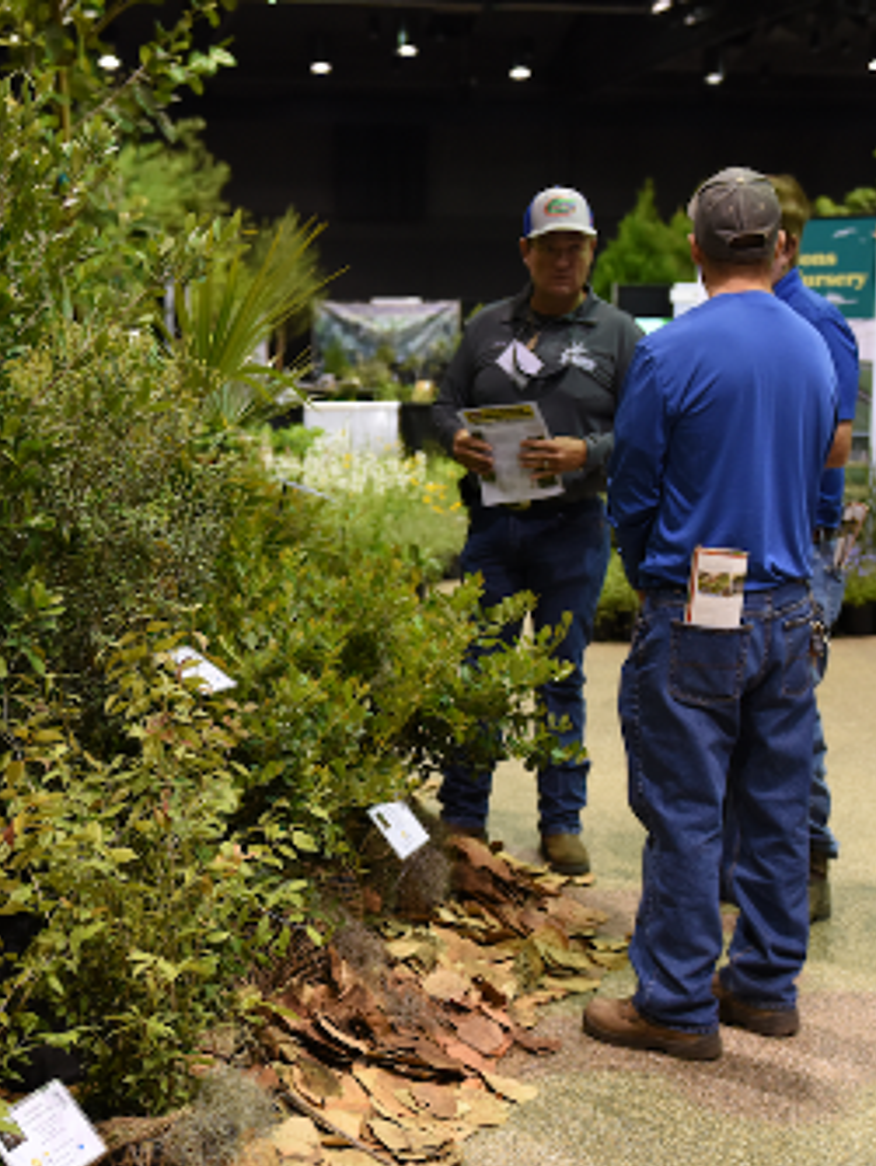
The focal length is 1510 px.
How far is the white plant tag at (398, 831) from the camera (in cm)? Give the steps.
Edges: (373, 805), (410, 857)
Actual span: about 12.9 cm
Apparent span = sqrt((410 - 373)^2 + (857 - 805)^2) = 64 px
Depth = focal length * actual span / apparent span = 1510 * 12.9 / 64 = 304.4 cm
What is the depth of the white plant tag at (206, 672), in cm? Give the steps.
Edges: (172, 650), (224, 690)
Actual span: about 11.4 cm
Apparent span = sqrt((224 - 172)^2 + (690 - 650)^2) = 66 px
Depth = focal length * actual span / apparent span = 1510 * 11.4 / 66 = 260.8 cm
